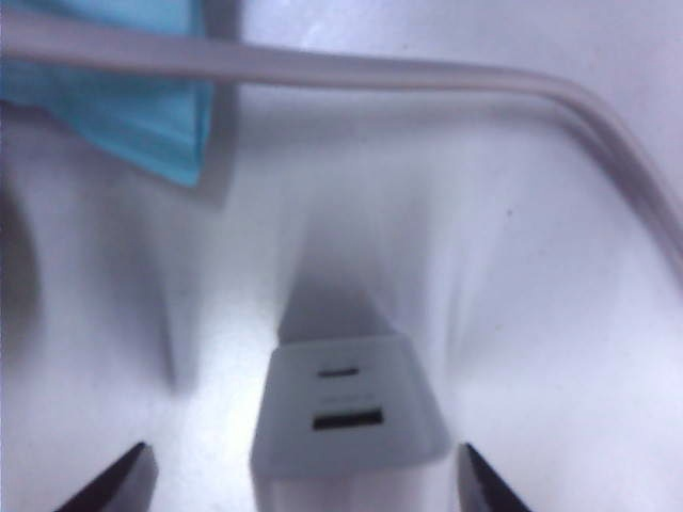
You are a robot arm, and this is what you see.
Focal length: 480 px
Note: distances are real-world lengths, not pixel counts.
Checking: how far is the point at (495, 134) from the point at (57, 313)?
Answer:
Around 10.4 cm.
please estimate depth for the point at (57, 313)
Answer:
Around 10.9 cm.
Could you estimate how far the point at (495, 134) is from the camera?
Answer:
Around 10.2 cm.
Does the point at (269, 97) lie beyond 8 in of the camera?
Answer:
No.
